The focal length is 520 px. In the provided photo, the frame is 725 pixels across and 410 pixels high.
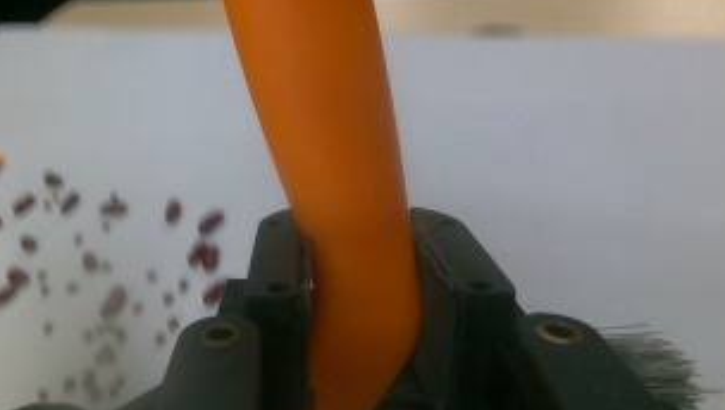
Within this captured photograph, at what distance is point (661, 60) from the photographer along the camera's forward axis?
0.979 feet

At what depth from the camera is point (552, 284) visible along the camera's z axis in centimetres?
21.7

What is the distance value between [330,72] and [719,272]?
0.199 metres

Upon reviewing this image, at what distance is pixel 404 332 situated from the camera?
8.4cm

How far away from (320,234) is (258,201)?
209 mm

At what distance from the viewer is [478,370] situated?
0.240 feet

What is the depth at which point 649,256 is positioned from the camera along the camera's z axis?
21.8 centimetres

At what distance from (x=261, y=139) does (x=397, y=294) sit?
0.252 metres

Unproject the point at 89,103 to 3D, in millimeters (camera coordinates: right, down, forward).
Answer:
(-219, -82, 398)

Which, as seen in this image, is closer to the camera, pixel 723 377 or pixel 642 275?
pixel 723 377

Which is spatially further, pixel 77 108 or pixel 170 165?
pixel 77 108

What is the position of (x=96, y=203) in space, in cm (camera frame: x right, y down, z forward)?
(-16.6, -0.1, 30.8)

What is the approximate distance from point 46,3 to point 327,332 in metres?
1.333

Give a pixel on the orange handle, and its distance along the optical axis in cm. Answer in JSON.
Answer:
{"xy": [330, 115], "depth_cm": 7.3}

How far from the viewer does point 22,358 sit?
0.235m

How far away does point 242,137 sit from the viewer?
32.4cm

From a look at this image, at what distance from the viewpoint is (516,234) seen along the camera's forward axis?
0.237m

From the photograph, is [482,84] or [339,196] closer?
[339,196]
